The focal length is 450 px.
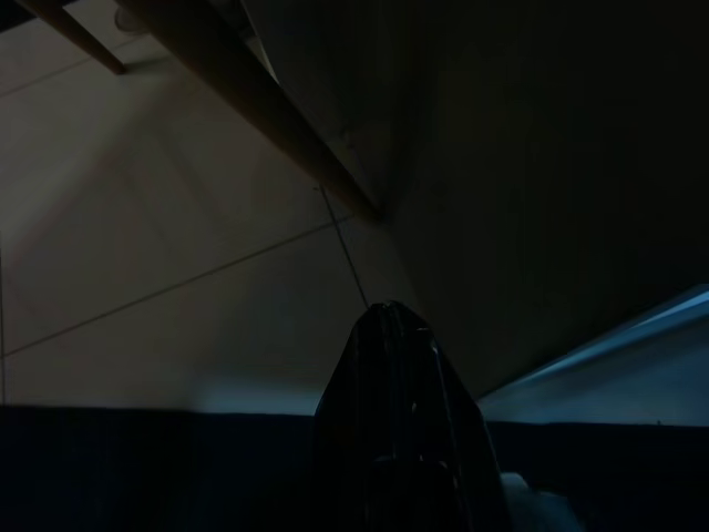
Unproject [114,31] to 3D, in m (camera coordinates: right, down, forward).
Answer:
(-0.507, -0.499, 0.918)

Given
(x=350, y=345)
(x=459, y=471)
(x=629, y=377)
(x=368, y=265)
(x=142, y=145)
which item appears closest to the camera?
(x=459, y=471)

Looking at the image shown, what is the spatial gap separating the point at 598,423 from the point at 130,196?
81.8 centimetres

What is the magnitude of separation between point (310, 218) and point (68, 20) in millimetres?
543

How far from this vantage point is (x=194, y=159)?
2.631 feet

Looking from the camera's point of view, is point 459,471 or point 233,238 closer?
point 459,471

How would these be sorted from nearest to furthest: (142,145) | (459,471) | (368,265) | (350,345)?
(459,471)
(350,345)
(368,265)
(142,145)

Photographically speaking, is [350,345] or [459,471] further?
[350,345]

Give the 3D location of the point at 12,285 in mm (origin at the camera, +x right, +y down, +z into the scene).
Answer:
(-616, 28, 786)

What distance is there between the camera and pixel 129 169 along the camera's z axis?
0.817m

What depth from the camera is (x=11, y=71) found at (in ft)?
3.059

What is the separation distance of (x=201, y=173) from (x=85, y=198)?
22.7 cm

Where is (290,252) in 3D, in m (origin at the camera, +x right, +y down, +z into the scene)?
(-0.103, -0.027, 0.706)

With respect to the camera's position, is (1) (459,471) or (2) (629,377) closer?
(1) (459,471)

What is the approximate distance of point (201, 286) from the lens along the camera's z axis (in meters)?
0.716

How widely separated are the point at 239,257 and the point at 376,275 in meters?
0.226

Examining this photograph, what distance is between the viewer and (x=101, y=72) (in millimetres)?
891

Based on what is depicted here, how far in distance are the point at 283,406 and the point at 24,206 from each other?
0.642 metres

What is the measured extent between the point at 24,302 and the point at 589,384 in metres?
0.905

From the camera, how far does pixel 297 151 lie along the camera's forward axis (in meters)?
0.458

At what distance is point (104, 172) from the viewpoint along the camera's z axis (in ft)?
2.697

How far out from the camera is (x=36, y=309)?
29.98 inches

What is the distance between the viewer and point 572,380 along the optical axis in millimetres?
554
